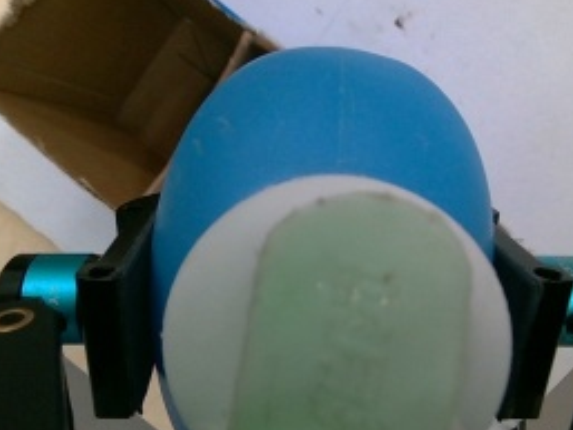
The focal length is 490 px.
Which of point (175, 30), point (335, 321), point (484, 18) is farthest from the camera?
point (175, 30)

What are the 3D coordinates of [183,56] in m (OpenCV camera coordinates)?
(-0.080, -0.124, 0.374)

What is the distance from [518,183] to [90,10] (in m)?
0.30

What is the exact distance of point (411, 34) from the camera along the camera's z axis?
1.148ft

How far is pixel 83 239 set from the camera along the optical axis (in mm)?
397

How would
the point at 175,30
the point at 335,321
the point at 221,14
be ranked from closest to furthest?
the point at 335,321 → the point at 221,14 → the point at 175,30

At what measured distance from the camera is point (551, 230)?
0.36 metres

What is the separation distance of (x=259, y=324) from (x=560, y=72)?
0.36 metres

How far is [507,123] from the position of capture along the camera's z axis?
35.1cm

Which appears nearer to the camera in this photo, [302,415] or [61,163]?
[302,415]

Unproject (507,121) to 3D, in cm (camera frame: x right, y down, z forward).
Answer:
(15.6, -6.6, 35.1)

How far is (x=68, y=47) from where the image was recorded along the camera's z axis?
0.27 metres

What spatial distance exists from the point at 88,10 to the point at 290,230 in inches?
10.08

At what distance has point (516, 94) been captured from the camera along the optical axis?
0.35 metres

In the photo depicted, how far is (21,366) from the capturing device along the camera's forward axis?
2.35 inches

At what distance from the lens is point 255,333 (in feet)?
0.20

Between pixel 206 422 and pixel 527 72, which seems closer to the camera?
pixel 206 422

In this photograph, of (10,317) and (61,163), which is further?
(61,163)

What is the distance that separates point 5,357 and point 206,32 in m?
0.35

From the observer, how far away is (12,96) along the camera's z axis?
24.2 cm

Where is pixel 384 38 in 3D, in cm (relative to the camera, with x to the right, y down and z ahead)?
(7.0, -12.6, 35.2)

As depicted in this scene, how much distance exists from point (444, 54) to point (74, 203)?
12.22 inches
